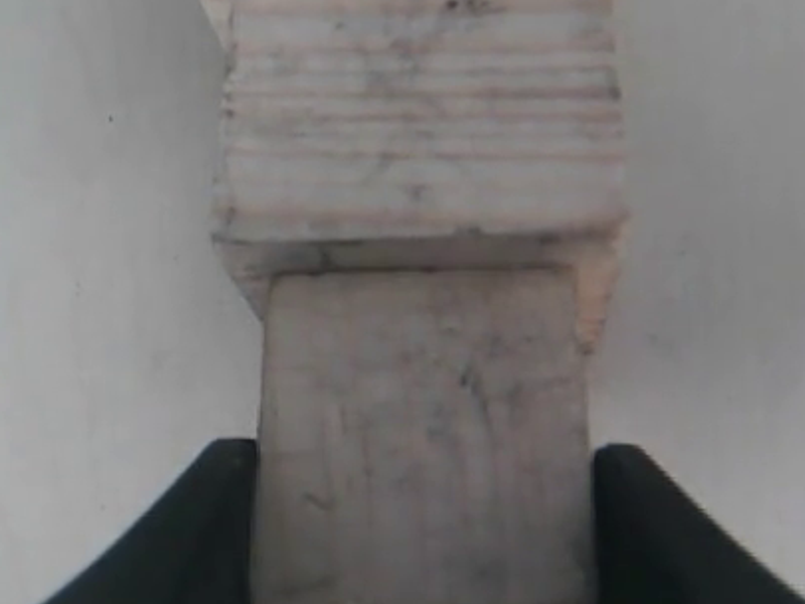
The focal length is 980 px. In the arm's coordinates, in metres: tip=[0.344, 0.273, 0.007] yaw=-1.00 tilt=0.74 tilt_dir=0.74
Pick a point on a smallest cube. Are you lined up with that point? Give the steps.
Smallest cube: at (424, 430)
Spot straight below the gripper: (416, 502)
Offset right in the picture ~ 0.002 m
Offset up in the picture ~ 0.007 m
Picture right, in the arm's axes = (cos(yaw), sin(yaw)) = (cos(-1.00), sin(-1.00)) = (0.540, -0.841)
Picture up, in the arm's axes = (-sin(yaw), cos(yaw)) = (0.841, 0.540)
Move = offset right * picture right + offset up * picture up = 0.002 * (0.540, -0.841) + 0.007 * (0.841, 0.540) = (0.007, 0.002) m
Goal = tip + move = (0.344, 0.273) + (0.007, 0.002) = (0.351, 0.275) m
Length of the move = sqrt(0.007**2 + 0.002**2) = 0.007 m
Lined up (within 0.02 m)? 0.007 < 0.02, so yes
